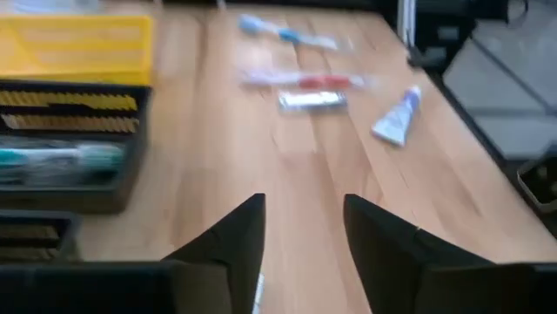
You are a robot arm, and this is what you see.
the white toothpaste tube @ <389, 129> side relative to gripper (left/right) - right
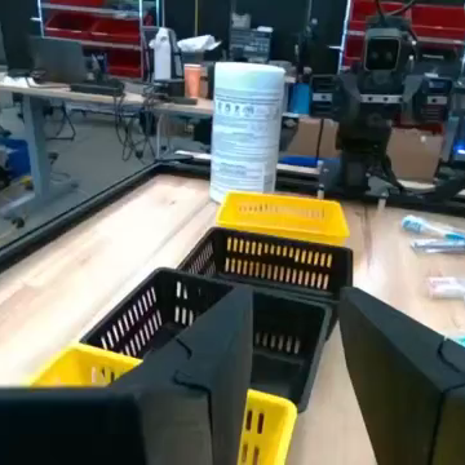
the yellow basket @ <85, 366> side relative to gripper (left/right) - left
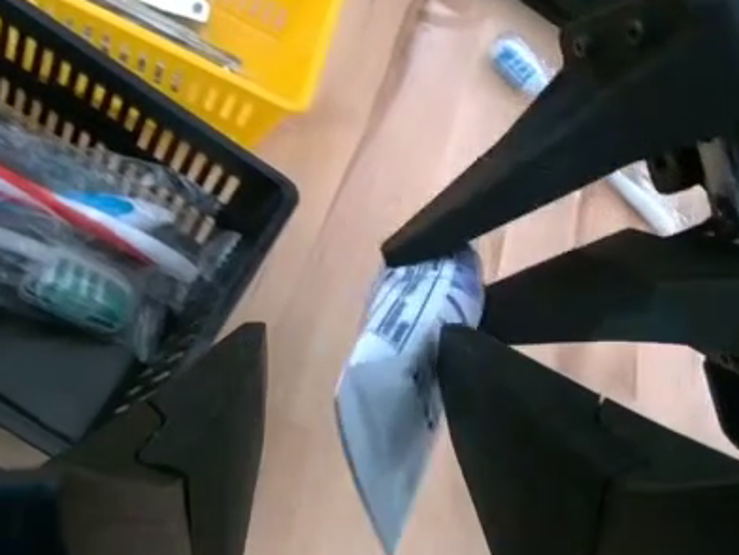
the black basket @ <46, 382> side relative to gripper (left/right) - left
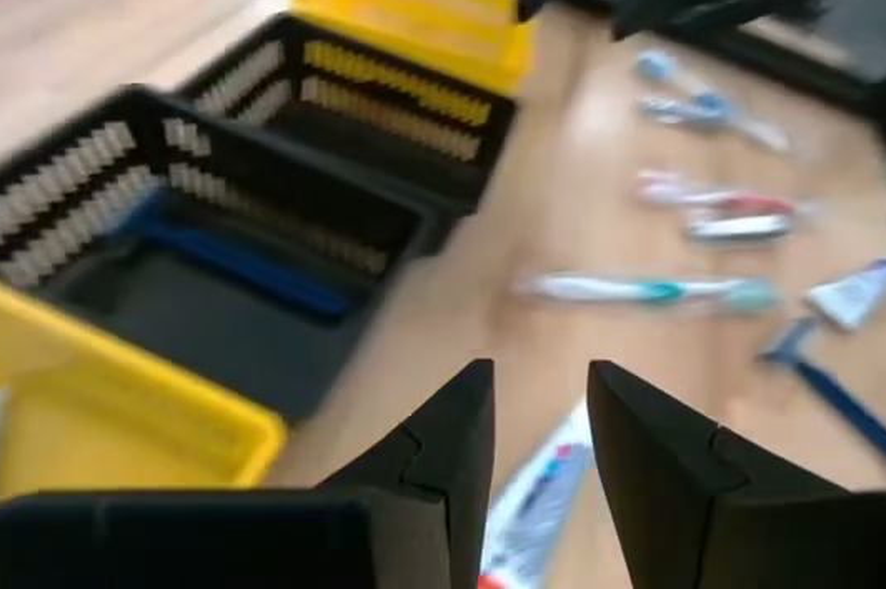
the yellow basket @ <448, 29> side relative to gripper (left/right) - left
